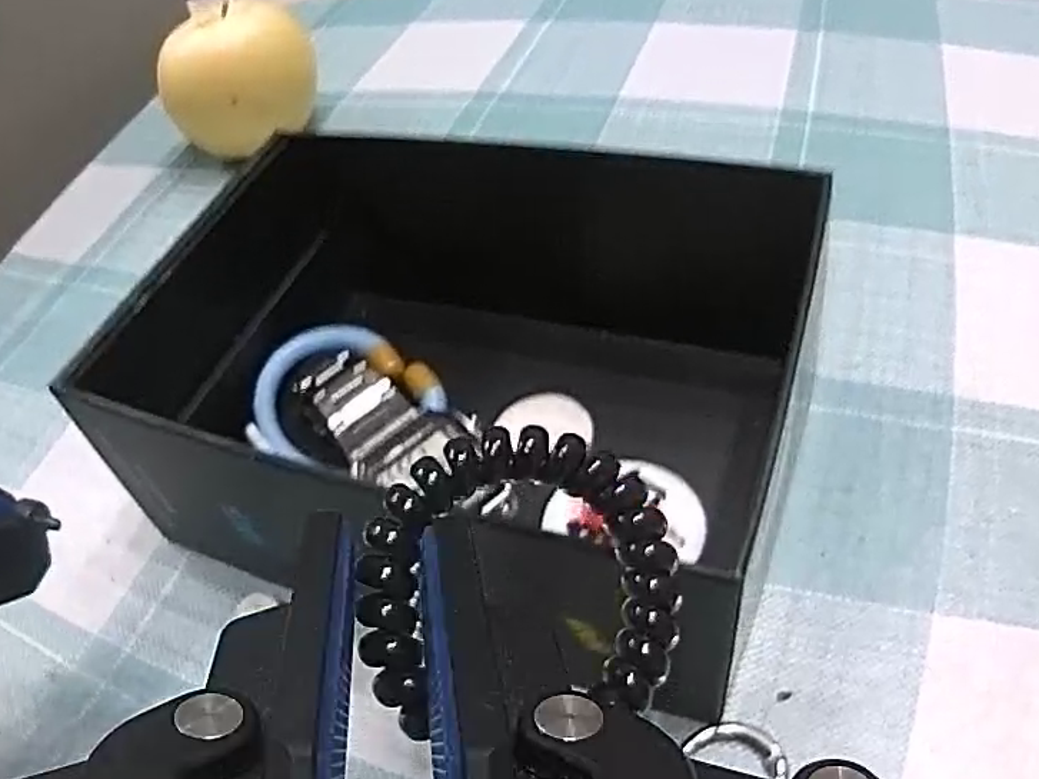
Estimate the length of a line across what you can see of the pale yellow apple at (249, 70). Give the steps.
Actual size ≈ 7.4 cm
Edges: (166, 112), (311, 40)
Size in pixels = √((311 - 166)² + (112 - 40)²) = 162 px
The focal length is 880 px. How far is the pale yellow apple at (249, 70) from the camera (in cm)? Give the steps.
Distance = focal length · actual size / size in pixels = 880 · 7.4 / 162 = 40.2 cm
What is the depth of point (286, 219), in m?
0.29
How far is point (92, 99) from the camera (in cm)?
51.9
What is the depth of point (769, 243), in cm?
22.0
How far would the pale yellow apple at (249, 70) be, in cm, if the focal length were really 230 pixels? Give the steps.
Distance = focal length · actual size / size in pixels = 230 · 7.4 / 162 = 10.5 cm
